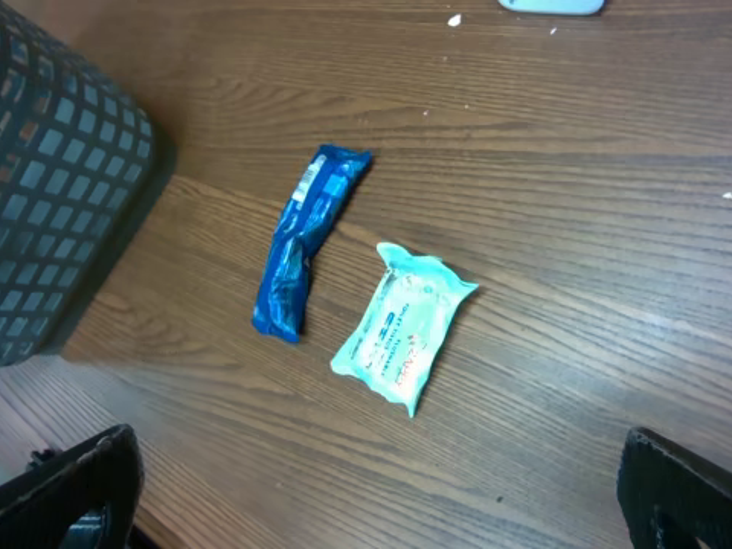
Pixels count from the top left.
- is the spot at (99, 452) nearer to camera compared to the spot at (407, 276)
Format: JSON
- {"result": true}
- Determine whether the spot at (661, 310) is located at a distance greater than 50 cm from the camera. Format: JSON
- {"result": false}
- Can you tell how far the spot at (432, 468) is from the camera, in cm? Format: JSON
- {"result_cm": 38.7}
